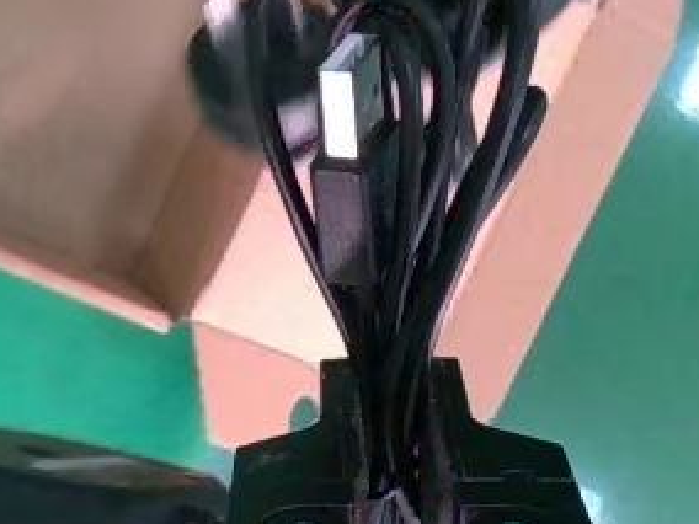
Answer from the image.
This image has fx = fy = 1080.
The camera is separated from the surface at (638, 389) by 0.642 m.
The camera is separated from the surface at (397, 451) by 0.146 m.
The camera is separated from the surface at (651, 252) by 0.623 m.
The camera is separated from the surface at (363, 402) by 0.143 m.
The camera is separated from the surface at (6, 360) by 0.448 m.
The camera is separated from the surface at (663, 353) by 0.647 m.
